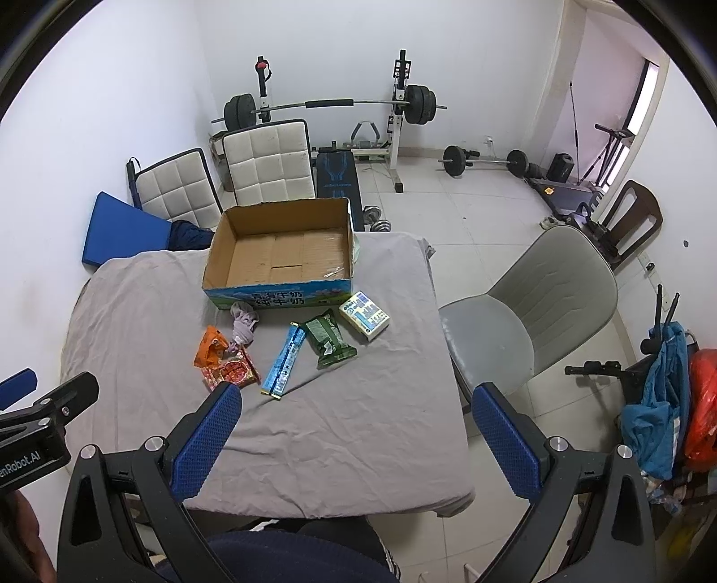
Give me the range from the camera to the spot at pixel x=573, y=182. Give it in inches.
92.5 inches.
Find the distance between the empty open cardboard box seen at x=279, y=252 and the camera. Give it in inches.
27.9 inches.
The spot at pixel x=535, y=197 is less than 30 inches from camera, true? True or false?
False.
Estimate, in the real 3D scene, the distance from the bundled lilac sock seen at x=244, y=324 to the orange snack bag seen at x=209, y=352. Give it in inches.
4.0 inches.
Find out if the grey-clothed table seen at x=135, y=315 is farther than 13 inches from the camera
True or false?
True.
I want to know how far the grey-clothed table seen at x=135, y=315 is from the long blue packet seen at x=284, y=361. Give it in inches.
18.9 inches.
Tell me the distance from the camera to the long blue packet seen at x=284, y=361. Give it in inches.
21.9 inches.
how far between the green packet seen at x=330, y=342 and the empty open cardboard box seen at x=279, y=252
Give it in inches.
12.0 inches.
